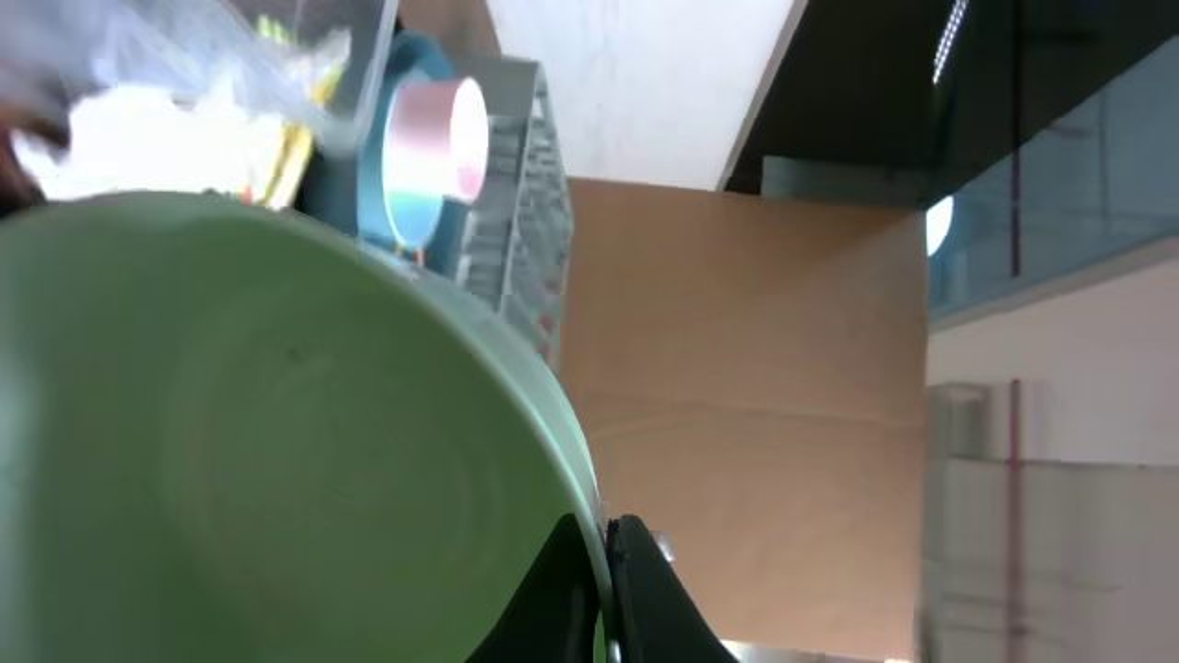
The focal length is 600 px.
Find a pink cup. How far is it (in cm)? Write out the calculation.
Position in the image: (435, 129)
Opposite edges: (432, 193), (441, 81)
Apparent size = sqrt((441 - 432)^2 + (193 - 81)^2) = 112 px
True size ≈ 6.8 cm
Distance from the camera = focal length * true size / apparent size = 600 * 6.8 / 112 = 36.4 cm
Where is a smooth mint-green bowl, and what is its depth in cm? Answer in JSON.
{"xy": [297, 470], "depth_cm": 12.6}
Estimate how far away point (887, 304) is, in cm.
114.4
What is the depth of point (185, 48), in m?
0.163
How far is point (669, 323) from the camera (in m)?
1.164
